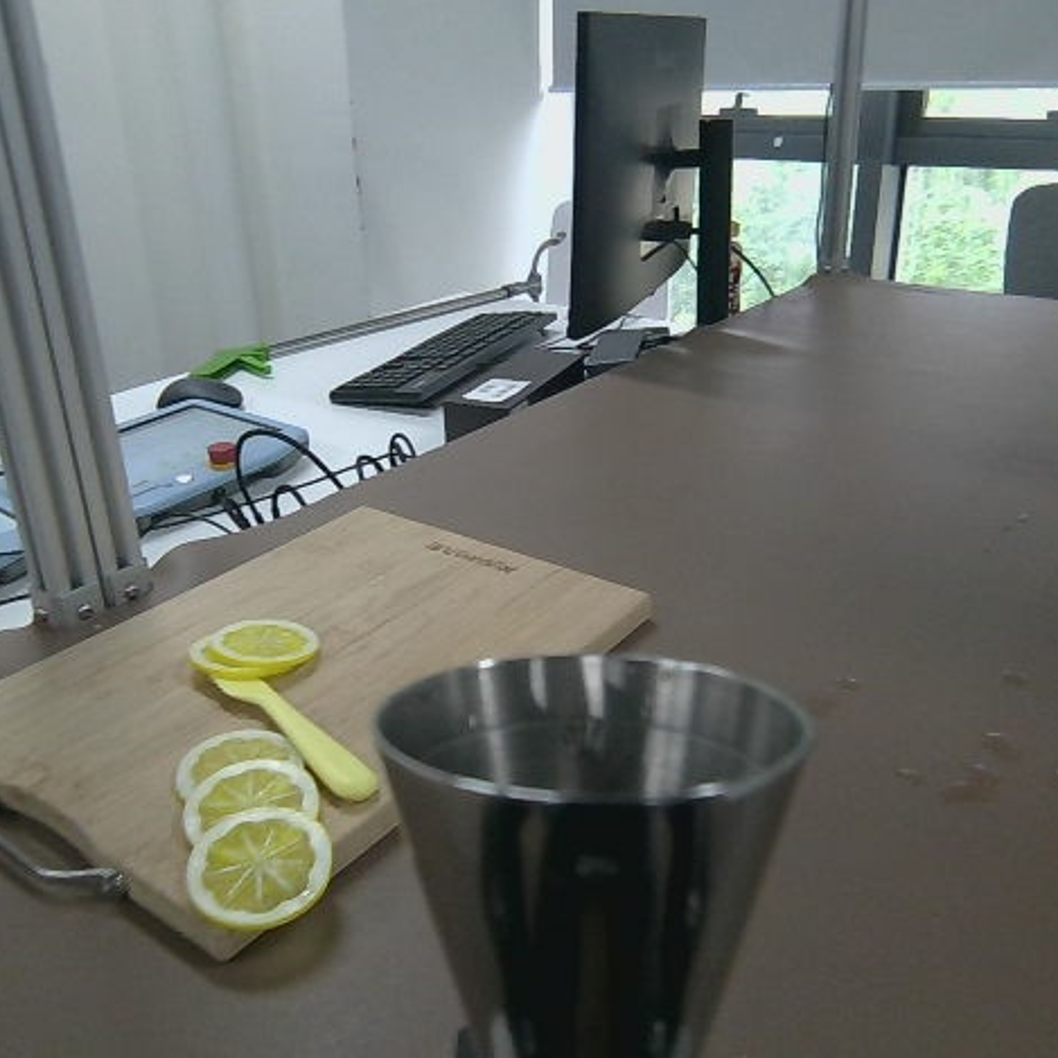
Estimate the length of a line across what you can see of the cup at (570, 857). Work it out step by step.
True span ≈ 3.6 cm
Edge pixels: (416, 857), (765, 857)
Span in the image = 765 - 416 = 349 px
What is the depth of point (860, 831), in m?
0.462
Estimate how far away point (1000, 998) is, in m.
0.380
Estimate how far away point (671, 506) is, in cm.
79.2
